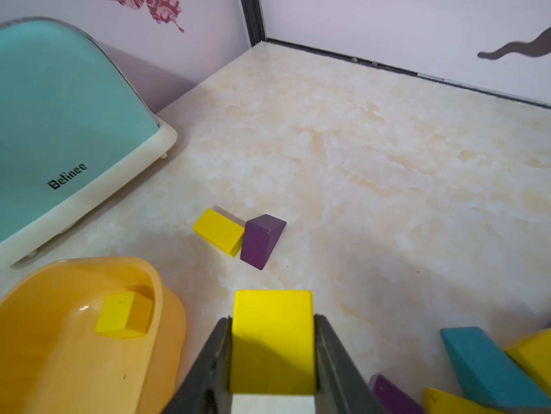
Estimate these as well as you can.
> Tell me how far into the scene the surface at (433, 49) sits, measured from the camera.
14.1 in
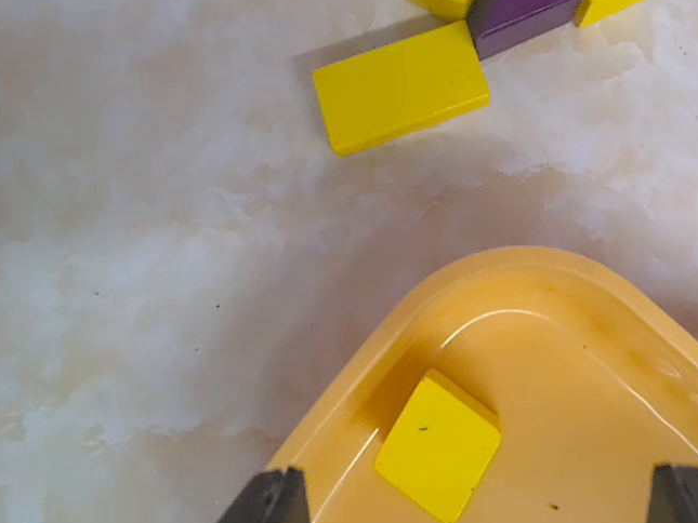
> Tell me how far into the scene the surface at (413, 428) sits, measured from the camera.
9.3 in
